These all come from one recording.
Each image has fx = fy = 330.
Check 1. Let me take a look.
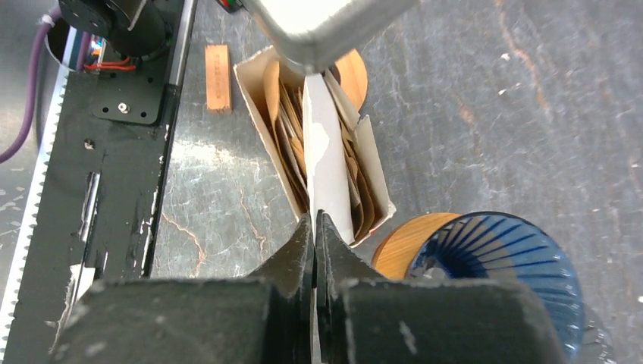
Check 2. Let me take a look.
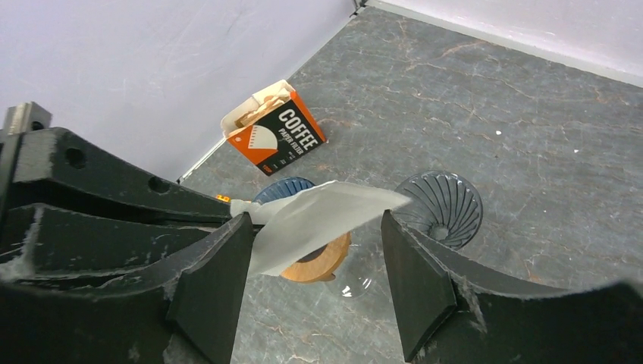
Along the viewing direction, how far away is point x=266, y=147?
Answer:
approx. 58.8 cm
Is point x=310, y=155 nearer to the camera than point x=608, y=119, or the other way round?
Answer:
point x=608, y=119
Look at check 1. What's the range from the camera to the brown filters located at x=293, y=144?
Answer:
approx. 23.0 cm
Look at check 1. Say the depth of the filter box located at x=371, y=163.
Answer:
approx. 22.6 cm
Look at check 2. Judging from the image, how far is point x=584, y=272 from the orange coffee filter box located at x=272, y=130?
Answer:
approx. 46.7 cm
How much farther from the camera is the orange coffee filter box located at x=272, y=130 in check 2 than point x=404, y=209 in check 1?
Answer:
19.6 cm
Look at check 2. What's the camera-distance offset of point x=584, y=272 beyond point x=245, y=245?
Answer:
approx. 23.1 cm
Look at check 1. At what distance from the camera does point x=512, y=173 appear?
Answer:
approx. 38.4 cm
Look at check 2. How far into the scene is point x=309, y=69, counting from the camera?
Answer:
approx. 76.1 cm
